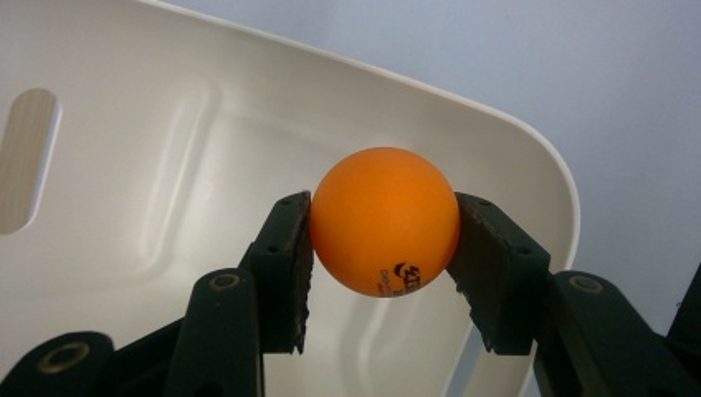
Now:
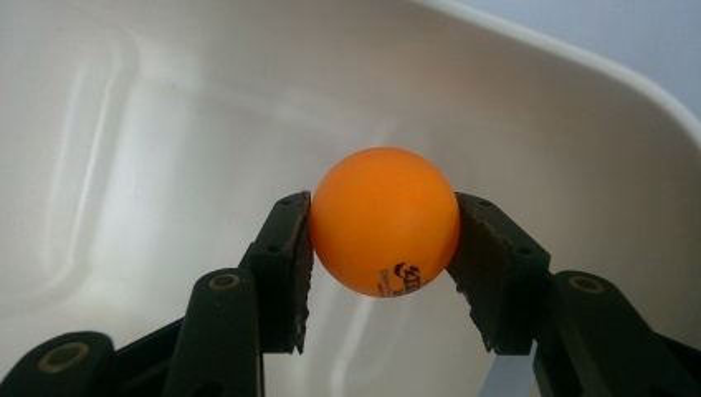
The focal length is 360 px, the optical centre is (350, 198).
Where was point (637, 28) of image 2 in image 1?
[602, 74]
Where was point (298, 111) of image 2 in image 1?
[337, 137]
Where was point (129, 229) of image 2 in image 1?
[205, 226]
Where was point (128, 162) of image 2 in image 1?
[207, 175]
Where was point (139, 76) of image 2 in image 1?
[220, 111]
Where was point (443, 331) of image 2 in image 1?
[451, 316]
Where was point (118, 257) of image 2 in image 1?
[195, 248]
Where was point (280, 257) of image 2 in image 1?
on the gripper
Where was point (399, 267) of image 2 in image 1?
on the gripper
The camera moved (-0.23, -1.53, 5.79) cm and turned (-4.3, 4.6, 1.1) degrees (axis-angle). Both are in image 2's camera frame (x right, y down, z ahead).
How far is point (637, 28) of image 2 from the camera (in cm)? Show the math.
In image 1: (602, 74)
Lens distortion: small
With the camera's turn undone = (602, 74) rotated by (4.3, -4.6, -1.1) degrees = (565, 46)
Disparity in x = 565 - 637 = -72 px
Pixels from centre = 565 - 350 = 215 px
Depth = (focal length · move right - pixels from centre · move ahead) / disparity = (360 · (-0.23) - 215 · 5.79) / (-72) = (-82.8 - 1244.85) / (-72) = -1327.65 / (-72) = 18.4 cm
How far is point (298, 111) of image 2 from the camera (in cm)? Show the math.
In image 1: (337, 137)
Lens distortion: small
With the camera's turn undone = (337, 137) rotated by (4.3, -4.6, -1.1) degrees = (306, 109)
Disparity in x = 306 - 298 = 8 px, too small to triangulate
Depth by eye ≈ 20.0 cm
